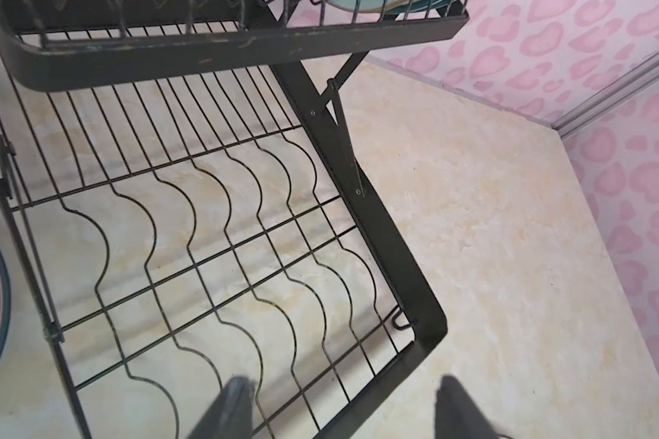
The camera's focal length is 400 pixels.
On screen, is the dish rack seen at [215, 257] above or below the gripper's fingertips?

above

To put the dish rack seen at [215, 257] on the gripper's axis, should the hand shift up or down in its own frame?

down

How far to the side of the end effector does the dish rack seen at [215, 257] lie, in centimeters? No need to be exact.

11 cm to the left

